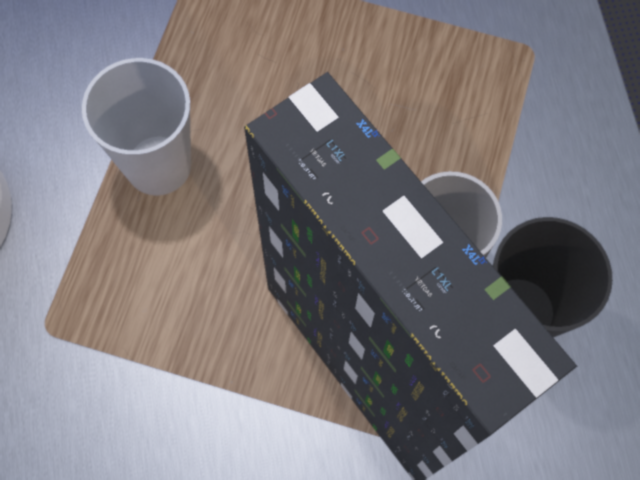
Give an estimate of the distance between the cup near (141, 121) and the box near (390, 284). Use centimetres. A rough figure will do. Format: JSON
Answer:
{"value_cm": 39}
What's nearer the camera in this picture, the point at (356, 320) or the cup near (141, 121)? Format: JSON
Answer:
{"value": "point at (356, 320)"}
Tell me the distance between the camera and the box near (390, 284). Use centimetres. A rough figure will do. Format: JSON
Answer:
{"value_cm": 44}
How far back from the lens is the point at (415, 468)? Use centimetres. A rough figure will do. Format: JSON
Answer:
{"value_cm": 65}
